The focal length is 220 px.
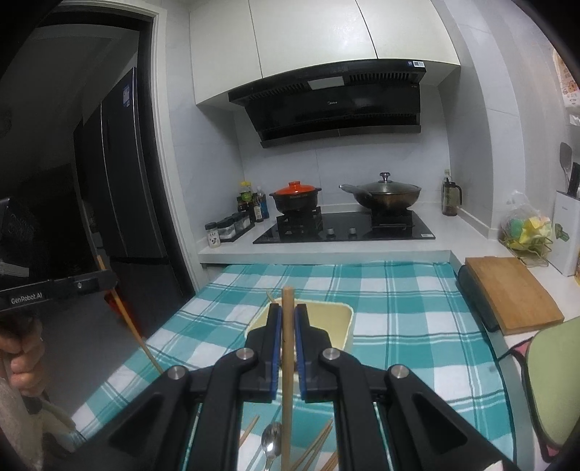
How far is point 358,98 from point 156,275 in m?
1.374

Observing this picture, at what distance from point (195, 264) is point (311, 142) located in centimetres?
90.1

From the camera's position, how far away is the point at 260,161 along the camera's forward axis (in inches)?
51.03

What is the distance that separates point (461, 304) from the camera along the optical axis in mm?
439

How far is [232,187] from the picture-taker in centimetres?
123.4

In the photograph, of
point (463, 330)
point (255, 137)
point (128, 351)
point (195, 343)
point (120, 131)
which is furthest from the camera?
point (128, 351)

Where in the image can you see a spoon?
[272, 444]

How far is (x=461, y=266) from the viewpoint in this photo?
495 millimetres

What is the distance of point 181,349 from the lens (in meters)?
0.477

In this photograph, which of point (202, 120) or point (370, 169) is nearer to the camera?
point (202, 120)

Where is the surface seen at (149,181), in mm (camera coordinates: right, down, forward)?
(-604, -304, 815)

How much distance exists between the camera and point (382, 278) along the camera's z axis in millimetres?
637

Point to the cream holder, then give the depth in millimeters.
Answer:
[335, 321], 387 millimeters

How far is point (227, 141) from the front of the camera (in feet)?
3.841

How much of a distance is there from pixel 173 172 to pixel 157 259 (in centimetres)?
47.3

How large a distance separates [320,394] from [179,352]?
0.533 m

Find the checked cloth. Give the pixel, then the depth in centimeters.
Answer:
[406,290], 55.5 centimeters

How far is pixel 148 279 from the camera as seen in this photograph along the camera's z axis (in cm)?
112.9

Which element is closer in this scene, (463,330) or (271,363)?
(271,363)

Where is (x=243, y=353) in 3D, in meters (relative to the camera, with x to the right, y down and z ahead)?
(-0.016, 0.038, 0.076)
